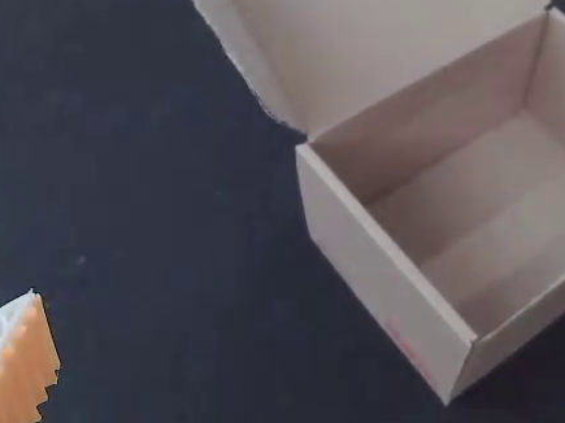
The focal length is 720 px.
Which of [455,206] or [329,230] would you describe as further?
[455,206]

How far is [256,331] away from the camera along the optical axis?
14.99 inches

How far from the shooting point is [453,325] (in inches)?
11.00

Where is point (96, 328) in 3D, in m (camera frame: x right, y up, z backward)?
(-0.106, -0.067, -0.389)

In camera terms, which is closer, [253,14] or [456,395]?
[253,14]

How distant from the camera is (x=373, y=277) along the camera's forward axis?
1.115 ft

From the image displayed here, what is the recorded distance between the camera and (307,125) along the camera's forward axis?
316 mm

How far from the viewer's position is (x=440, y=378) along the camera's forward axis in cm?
33.1

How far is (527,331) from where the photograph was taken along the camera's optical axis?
335 mm

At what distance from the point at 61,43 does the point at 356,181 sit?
0.909 feet

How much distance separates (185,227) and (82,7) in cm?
23.5

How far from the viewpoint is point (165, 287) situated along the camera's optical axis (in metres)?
0.399

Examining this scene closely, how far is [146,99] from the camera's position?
0.475 meters

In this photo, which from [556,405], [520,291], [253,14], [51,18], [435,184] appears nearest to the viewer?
[253,14]

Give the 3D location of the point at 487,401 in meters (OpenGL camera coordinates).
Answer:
(0.105, -0.099, -0.347)

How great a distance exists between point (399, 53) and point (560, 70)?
0.394 feet

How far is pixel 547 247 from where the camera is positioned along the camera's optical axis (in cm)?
38.8

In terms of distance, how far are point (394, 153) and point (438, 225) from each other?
5.3 cm

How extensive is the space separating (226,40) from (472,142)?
0.207 m

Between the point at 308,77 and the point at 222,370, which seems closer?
the point at 308,77

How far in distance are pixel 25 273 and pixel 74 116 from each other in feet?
0.398

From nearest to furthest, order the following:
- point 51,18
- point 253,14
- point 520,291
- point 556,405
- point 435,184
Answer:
point 253,14, point 556,405, point 520,291, point 435,184, point 51,18

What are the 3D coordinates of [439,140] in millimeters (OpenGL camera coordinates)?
(89, 40, -402)
